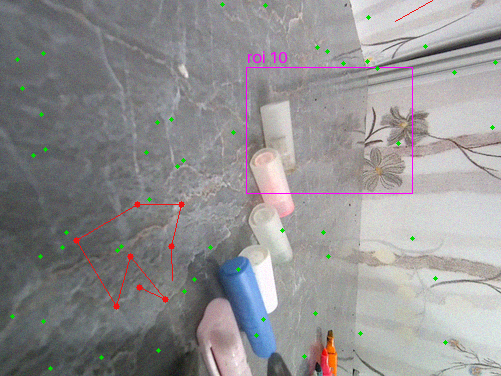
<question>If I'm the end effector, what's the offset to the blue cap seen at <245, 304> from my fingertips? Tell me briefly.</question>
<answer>I'd say 0.8 centimetres right, 1.1 centimetres up and 1.7 centimetres forward.</answer>
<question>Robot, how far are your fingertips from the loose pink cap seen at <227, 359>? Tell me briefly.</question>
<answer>About 0.7 centimetres from the loose pink cap seen at <227, 359>.</answer>
